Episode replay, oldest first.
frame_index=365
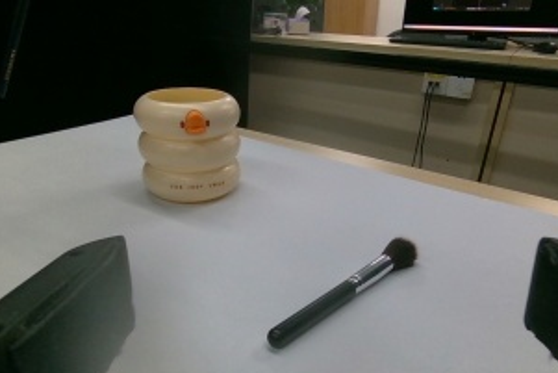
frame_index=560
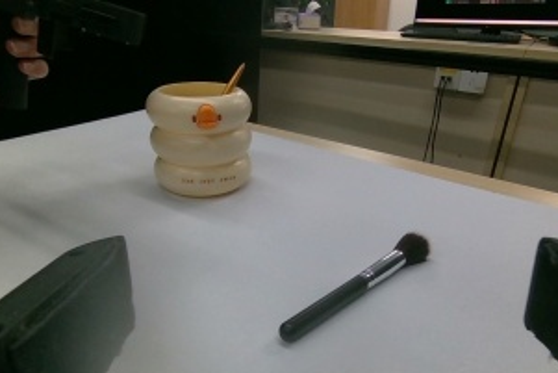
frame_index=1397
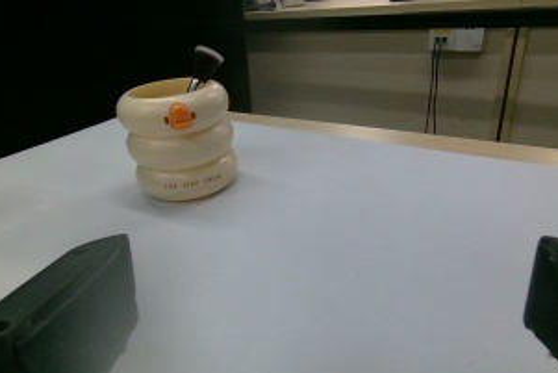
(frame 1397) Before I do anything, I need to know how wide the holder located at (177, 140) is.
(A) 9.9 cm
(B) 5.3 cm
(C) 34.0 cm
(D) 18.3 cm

A

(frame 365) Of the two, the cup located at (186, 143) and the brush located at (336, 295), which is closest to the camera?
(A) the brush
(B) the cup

A

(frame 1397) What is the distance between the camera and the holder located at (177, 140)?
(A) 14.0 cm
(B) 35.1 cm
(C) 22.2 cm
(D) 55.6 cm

B

